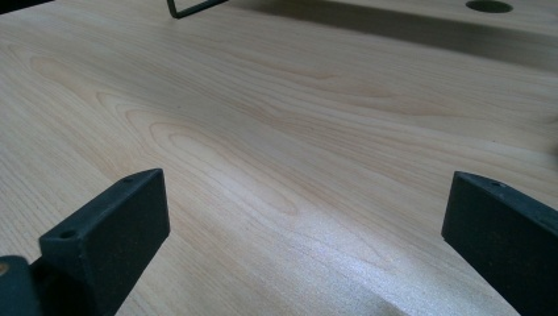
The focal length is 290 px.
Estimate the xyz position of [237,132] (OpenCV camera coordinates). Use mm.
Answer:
(-32, -20, 221)

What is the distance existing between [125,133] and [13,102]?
13.5cm

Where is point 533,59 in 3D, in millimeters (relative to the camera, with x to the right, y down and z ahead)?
(259, -100, 290)

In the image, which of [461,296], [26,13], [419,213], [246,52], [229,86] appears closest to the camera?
[461,296]

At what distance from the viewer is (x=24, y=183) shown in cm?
19.0

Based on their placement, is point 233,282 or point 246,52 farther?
point 246,52

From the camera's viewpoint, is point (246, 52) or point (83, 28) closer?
point (246, 52)

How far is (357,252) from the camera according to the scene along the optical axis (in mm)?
147

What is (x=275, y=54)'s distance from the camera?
12.43 inches

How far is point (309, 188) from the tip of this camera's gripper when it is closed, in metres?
0.068

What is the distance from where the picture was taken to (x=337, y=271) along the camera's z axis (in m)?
0.140

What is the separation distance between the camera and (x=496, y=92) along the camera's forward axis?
0.249 meters

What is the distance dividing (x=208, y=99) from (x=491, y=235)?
22.7 cm

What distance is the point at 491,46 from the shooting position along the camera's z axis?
1.029 feet

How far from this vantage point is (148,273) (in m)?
0.142

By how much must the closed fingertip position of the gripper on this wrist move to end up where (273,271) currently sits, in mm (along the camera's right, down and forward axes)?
(-12, 50, 29)

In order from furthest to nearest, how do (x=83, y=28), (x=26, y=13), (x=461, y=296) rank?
1. (x=26, y=13)
2. (x=83, y=28)
3. (x=461, y=296)

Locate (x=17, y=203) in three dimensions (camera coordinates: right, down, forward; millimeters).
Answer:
(-164, 29, 178)

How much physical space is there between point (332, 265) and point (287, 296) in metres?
0.027

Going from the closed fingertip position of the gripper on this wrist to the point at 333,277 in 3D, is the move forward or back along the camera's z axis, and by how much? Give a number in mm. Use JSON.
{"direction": "forward", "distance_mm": 26}

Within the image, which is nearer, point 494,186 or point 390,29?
point 494,186

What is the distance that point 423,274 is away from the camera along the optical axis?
13.8 centimetres

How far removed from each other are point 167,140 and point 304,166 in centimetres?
10.6

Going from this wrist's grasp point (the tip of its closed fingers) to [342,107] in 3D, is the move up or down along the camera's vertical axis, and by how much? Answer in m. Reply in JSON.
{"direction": "up", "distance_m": 0.049}

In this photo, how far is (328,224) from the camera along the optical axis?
0.524ft

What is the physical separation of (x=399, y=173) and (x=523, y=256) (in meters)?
0.119

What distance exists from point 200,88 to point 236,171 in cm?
11.5
